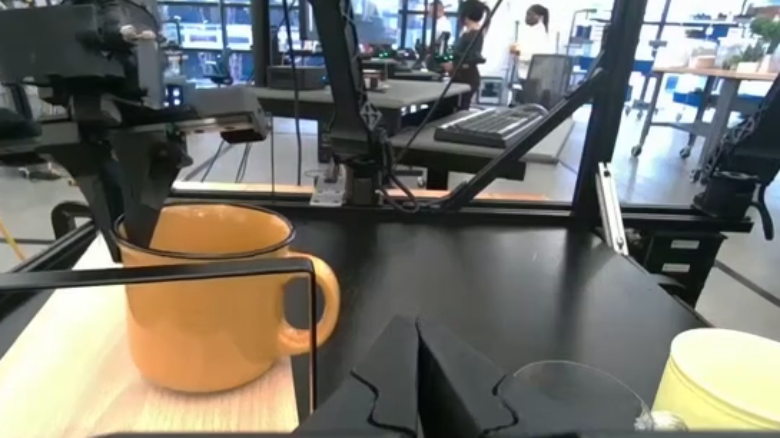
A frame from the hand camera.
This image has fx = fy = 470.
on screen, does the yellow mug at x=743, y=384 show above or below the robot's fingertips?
Below.
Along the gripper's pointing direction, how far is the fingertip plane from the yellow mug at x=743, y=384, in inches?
Approximately 4.7 in.
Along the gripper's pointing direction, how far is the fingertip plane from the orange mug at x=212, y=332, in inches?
Approximately 6.0 in.
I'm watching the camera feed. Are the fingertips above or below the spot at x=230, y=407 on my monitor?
Above.
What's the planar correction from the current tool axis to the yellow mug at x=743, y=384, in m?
Right by 0.195 m / down by 0.097 m.
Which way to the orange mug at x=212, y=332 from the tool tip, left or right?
Left.
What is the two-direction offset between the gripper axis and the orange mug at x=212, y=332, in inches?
Left by 4.3 in / down by 3.3 in.
